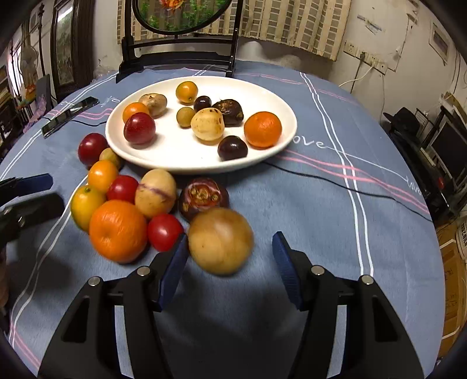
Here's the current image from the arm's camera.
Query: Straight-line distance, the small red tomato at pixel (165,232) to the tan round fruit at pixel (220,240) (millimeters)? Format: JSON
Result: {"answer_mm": 39}
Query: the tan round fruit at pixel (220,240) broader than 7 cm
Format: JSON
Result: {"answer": false}
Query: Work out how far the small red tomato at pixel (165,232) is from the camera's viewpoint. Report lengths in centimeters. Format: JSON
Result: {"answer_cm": 11.2}
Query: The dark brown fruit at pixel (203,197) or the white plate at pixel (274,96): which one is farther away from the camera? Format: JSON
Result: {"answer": "white plate"}
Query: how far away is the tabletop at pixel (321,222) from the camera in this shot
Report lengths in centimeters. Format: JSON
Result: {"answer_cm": 15.2}
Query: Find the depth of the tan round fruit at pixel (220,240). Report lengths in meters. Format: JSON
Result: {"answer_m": 0.102}
